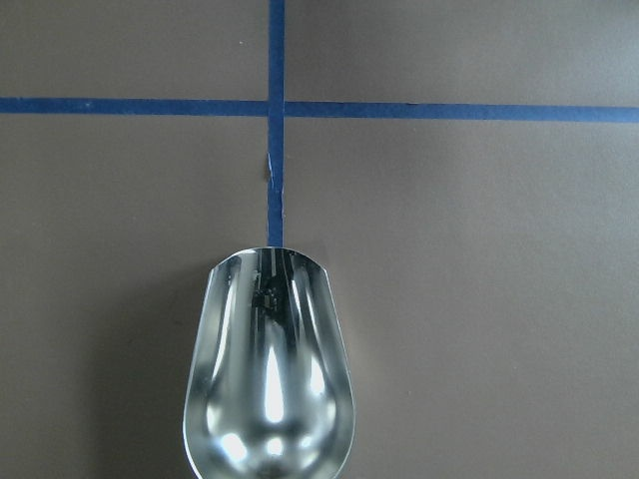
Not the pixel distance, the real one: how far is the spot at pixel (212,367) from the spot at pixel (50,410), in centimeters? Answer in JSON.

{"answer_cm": 11.8}

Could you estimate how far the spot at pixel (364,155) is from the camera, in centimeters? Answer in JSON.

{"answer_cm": 30.0}

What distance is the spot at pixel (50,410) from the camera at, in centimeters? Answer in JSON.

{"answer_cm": 29.5}

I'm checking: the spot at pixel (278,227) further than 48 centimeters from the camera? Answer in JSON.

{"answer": false}

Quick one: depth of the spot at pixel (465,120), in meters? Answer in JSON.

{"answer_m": 0.302}

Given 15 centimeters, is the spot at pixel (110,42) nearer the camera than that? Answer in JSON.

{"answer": false}

